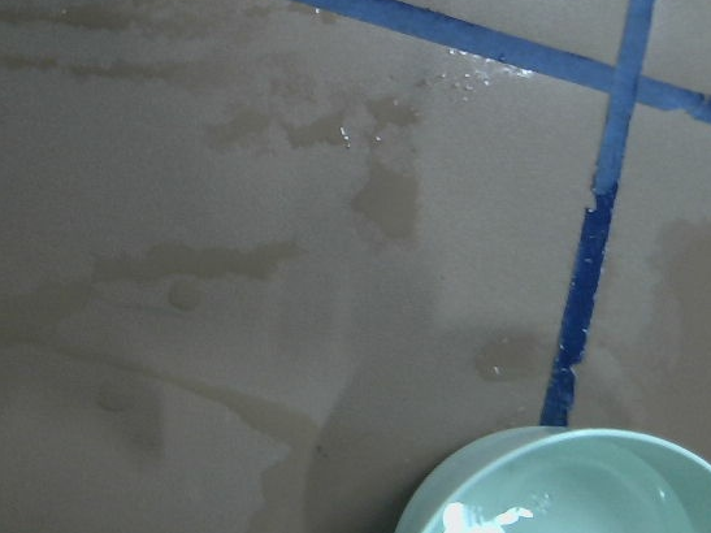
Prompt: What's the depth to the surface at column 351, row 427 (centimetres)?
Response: The range from the camera to the surface at column 351, row 427 is 19.7 cm.

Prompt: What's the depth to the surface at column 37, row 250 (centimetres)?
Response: The range from the camera to the surface at column 37, row 250 is 18.1 cm.

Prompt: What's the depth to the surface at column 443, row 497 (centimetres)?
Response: The range from the camera to the surface at column 443, row 497 is 16.4 cm.

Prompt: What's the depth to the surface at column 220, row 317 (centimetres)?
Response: The range from the camera to the surface at column 220, row 317 is 19.0 cm.

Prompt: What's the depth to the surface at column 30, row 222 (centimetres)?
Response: The range from the camera to the surface at column 30, row 222 is 18.1 cm.

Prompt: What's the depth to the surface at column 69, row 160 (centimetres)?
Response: The range from the camera to the surface at column 69, row 160 is 18.2 cm.

